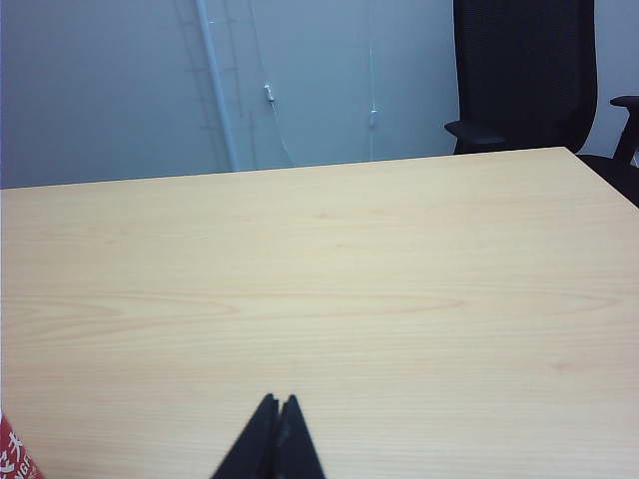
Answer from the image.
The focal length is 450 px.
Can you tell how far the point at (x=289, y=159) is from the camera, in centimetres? 195.2 cm.
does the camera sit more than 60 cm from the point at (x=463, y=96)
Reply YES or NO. YES.
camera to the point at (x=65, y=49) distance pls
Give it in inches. 70.8 in.
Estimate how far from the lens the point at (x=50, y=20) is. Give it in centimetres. 175.1 cm.
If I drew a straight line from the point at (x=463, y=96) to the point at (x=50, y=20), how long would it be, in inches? 62.2 in.
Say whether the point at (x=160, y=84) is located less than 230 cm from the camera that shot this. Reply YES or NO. YES.
